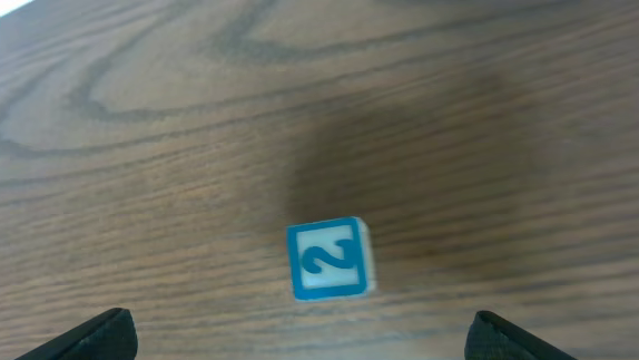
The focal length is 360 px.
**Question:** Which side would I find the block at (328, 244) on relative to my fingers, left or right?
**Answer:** right

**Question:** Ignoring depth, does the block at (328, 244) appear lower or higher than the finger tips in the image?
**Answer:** higher

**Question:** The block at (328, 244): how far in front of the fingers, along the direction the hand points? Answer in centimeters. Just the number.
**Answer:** 4.7

